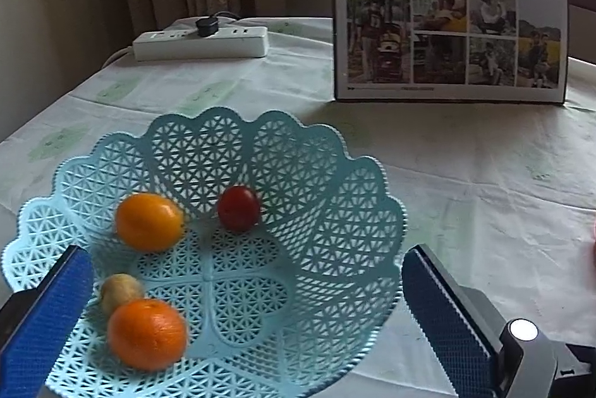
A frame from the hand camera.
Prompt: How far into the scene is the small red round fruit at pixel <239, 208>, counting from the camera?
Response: about 0.247 meters

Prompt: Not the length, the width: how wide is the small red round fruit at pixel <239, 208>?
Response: about 0.029 meters

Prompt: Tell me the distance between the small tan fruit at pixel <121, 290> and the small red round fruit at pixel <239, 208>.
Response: about 0.092 meters

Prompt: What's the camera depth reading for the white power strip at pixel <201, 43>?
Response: about 0.504 meters

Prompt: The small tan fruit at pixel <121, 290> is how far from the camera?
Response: about 0.193 meters

